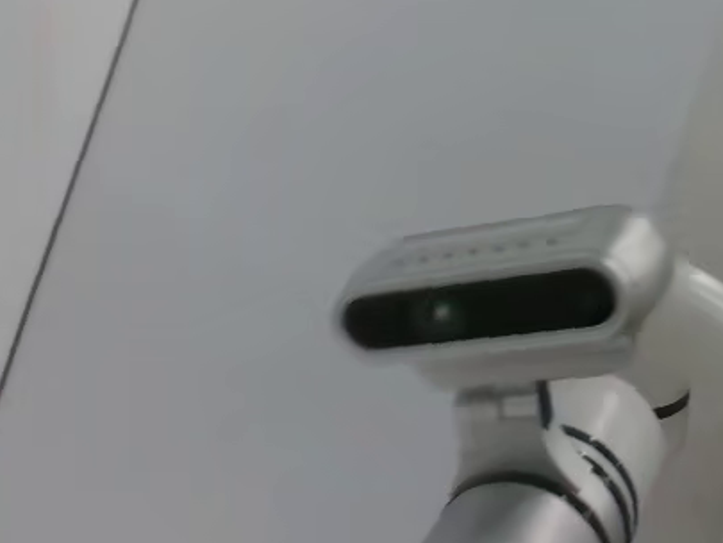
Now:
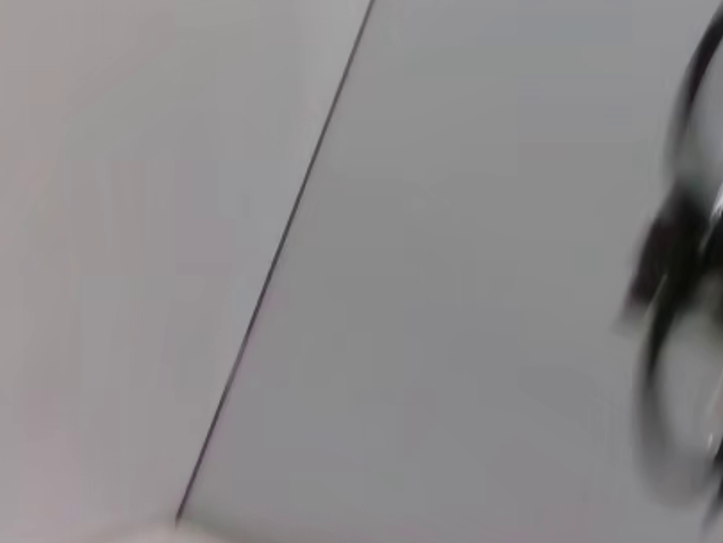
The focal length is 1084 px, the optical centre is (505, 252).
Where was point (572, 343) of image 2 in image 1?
[369, 392]
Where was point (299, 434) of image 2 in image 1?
[61, 511]
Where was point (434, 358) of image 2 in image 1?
[217, 416]
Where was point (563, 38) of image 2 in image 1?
[349, 66]
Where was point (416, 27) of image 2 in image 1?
[186, 54]
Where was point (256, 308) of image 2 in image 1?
[7, 370]
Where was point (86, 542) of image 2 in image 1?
out of view
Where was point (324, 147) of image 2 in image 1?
[83, 187]
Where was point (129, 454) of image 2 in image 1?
out of view
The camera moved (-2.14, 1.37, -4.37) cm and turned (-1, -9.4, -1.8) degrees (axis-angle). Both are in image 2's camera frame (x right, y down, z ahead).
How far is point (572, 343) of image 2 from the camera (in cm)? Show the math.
Match in image 1: (369, 392)
Lens distortion: small
Corrected for the turn = (369, 392) rotated by (1, 9.4, 1.8) degrees = (544, 370)
Shift in x = 544 - 572 = -28 px
Pixels from centre = 544 - 505 = 39 px
Depth = (focal length * move right - pixels from centre * move ahead) / shift = (1084 * (-2.14) - 39 * (-4.37)) / (-28) = (-2319.76 - (-170.43)) / (-28) = -2149.33 / (-28) = 76.8 cm
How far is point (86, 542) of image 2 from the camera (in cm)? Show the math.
Match in image 1: out of view, so can't triangulate
Estimated depth: about 66.6 cm
